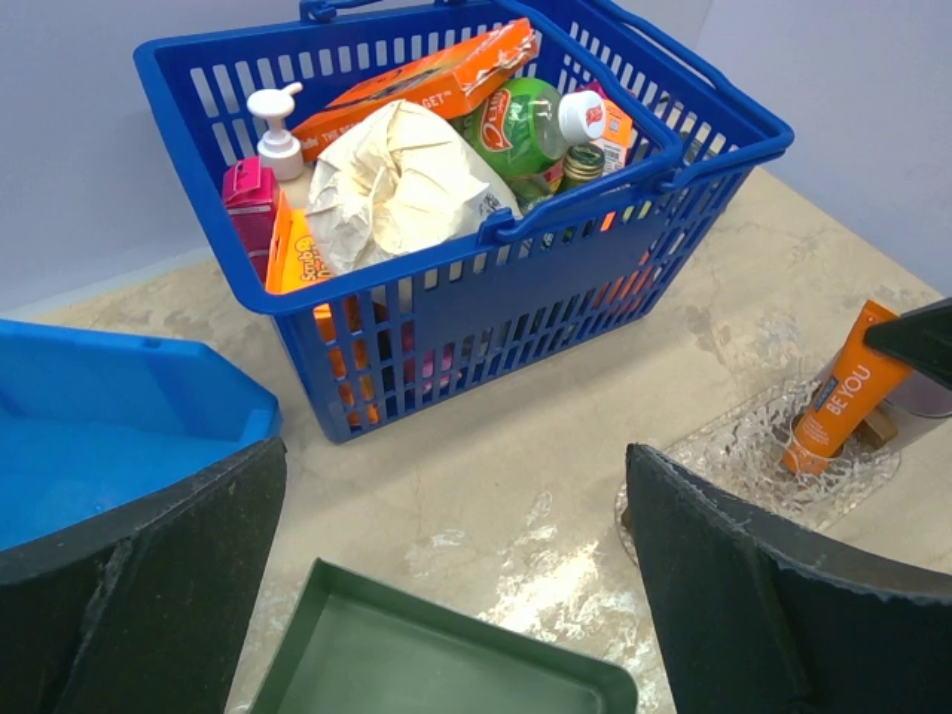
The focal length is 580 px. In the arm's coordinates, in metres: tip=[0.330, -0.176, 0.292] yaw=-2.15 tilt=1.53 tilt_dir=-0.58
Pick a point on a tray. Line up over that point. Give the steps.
Tray: pixel (368, 647)
Where the gripper would land: (437, 678)
Gap right in the image ≈ -0.045 m
Gap up in the image ≈ 0.017 m
Image right, in the arm's axes = (cos(yaw), sin(yaw)) = (cos(-2.15), sin(-2.15)) = (-0.547, -0.837)
Image up, in the arm's axes = (-sin(yaw), cos(yaw)) = (0.837, -0.547)
Move = gap right * image right + gap up * image up = -0.045 * (-0.547, -0.837) + 0.017 * (0.837, -0.547) = (0.039, 0.028) m
New position = tip + move = (0.330, -0.176) + (0.039, 0.028) = (0.369, -0.148) m
Length of the move = sqrt(0.039^2 + 0.028^2) = 0.048 m
Lined up to begin with (within 0.02 m)? 0.048 >= 0.02, so no
